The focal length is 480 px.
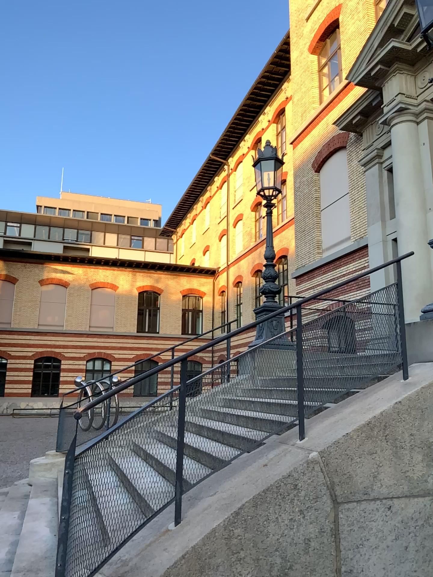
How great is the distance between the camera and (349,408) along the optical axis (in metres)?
3.58

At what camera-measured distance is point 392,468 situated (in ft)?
10.9

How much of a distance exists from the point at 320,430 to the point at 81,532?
1.75 m

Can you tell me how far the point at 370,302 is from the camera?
155 inches

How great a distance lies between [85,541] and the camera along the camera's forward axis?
235 centimetres

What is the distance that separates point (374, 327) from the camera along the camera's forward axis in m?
3.93

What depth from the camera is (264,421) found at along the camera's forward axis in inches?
130

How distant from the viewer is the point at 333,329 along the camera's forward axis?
147 inches

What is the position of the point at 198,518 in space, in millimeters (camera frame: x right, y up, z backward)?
(-101, -1390, -2820)

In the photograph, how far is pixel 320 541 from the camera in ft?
9.90

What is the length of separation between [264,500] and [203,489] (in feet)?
1.46

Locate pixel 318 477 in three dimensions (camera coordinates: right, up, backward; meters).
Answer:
(0.66, -1.27, -3.11)

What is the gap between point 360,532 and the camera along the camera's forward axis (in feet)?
10.3

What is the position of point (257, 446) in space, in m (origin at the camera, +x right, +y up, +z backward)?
(0.29, -1.17, -3.40)
